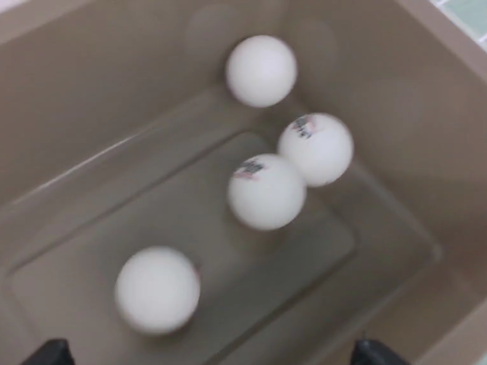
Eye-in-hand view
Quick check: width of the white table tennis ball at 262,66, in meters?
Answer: 0.040 meters
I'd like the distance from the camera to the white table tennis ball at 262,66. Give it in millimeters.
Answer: 323 millimeters
